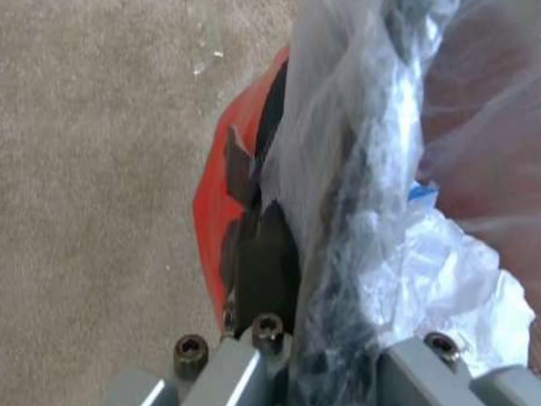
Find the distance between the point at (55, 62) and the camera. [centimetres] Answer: 44.0 cm, roughly.
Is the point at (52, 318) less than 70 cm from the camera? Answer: yep
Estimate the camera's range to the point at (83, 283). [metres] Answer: Close to 0.418 m.
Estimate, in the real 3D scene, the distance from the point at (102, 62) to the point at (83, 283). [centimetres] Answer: Straight line: 20.1 cm.
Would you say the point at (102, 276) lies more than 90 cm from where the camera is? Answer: nope
